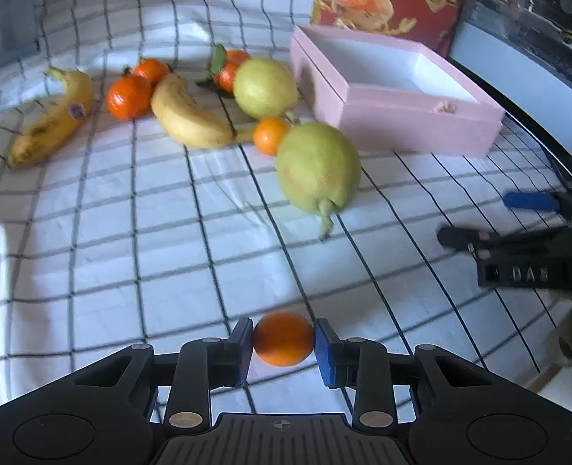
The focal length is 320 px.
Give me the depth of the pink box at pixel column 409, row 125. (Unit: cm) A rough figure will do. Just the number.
27
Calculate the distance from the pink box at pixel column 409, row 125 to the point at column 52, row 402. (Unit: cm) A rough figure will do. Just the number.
30
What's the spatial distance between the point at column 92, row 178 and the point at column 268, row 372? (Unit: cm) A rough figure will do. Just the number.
21
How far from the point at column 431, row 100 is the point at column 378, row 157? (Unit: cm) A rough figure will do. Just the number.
7
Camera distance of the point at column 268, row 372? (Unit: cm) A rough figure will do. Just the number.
15
